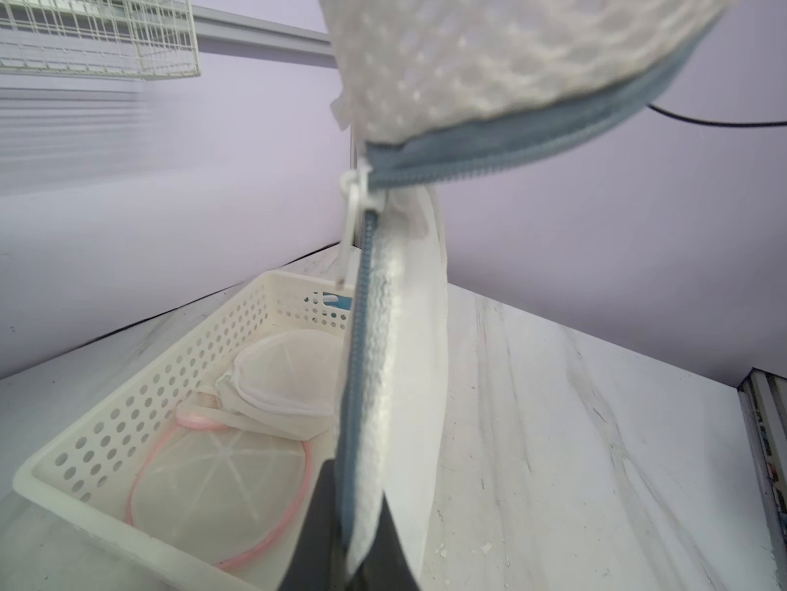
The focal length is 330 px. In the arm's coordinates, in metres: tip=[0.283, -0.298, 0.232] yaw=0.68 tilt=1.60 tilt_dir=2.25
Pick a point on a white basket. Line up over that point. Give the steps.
White basket: at (77, 476)
Where the gripper would land: (353, 479)
Error right in the picture ≈ -0.217 m
Error up in the picture ≈ 0.118 m
Picture right, in the arm's axes = (cos(yaw), sin(yaw)) = (cos(0.68), sin(0.68)) = (0.778, 0.629)
Picture up, in the arm's axes = (-sin(yaw), cos(yaw)) = (-0.629, 0.778)
Move = error right · picture right + error up · picture up = -0.217 · (0.778, 0.629) + 0.118 · (-0.629, 0.778) = (-0.243, -0.045) m
Target = tip + move = (0.283, -0.298) + (-0.243, -0.045) = (0.040, -0.343) m
Length of the move = √((-0.243)² + (-0.045)²) = 0.247 m
Lined up already (within 0.02 m)? 0.247 ≥ 0.02, so no
